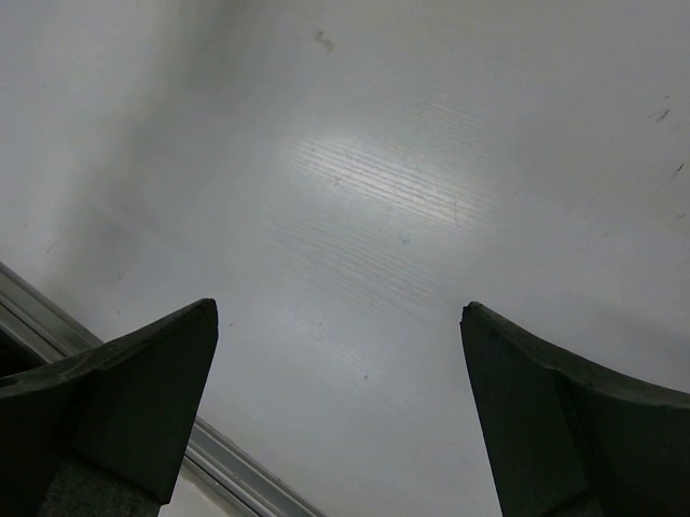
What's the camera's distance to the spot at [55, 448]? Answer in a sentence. The camera is separated from the spot at [55, 448] by 7.0 centimetres.
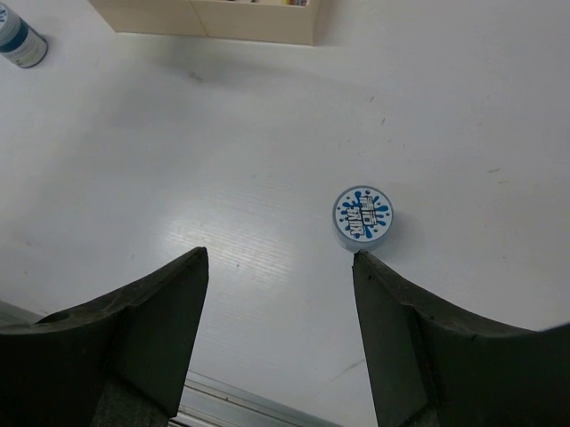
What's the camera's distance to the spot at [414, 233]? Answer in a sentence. The camera is separated from the spot at [414, 233] by 42.0 centimetres.
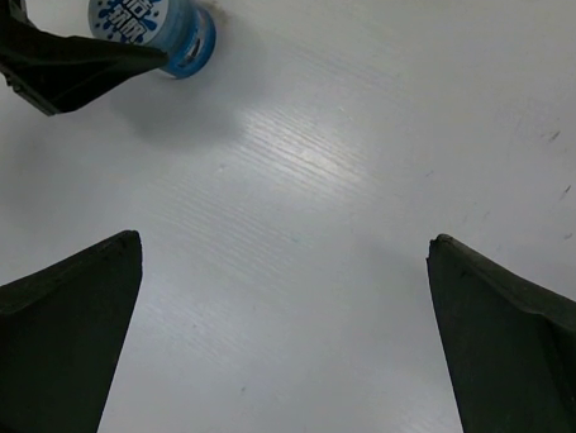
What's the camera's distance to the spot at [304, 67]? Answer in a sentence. The camera is separated from the spot at [304, 67] by 36.2 centimetres.
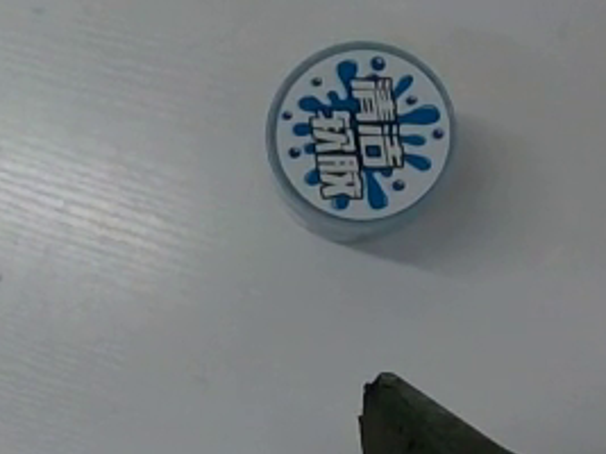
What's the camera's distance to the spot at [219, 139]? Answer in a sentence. The camera is separated from the spot at [219, 139] by 37.9 centimetres.
